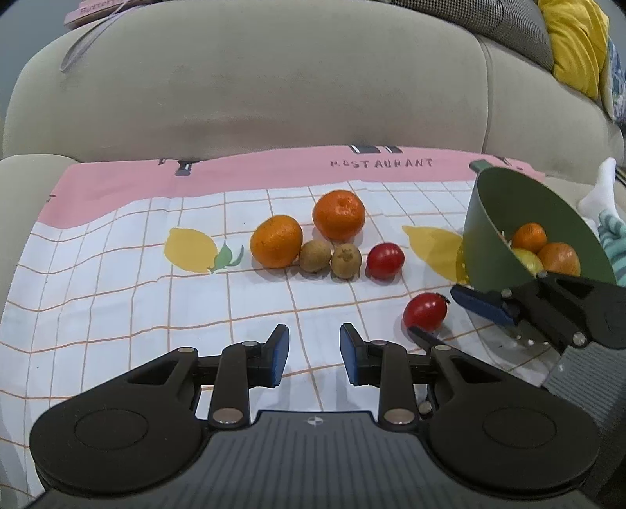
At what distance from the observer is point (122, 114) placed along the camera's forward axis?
1.102 feet

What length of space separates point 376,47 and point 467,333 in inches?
17.29

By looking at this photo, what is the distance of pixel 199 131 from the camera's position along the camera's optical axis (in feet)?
1.256

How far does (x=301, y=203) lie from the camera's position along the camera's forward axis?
1.029ft

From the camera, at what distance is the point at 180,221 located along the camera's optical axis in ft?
0.912

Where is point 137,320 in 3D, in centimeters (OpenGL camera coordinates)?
(-14.1, -4.7, -20.0)

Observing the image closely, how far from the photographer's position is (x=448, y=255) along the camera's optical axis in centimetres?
27.5

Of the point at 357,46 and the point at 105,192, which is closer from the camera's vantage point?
the point at 105,192

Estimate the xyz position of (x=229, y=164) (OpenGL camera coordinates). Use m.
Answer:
(-0.111, 0.127, -0.357)

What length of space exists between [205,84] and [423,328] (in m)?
0.418

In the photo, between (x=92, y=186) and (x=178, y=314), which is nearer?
(x=178, y=314)

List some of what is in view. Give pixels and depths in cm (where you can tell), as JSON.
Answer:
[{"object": "backrest", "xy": [274, 98], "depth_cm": 38.4}, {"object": "checked cloth", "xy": [117, 282], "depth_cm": 22.3}, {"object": "red tomato", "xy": [385, 260], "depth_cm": 23.6}, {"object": "yellow cushion", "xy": [575, 47]}]

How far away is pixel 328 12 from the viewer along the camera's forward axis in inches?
13.36

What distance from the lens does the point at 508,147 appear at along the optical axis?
0.506 m

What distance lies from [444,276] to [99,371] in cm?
30.9

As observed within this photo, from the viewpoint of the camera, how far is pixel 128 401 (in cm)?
5.7

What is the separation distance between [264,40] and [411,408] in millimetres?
469

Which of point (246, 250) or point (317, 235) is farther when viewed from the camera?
point (317, 235)
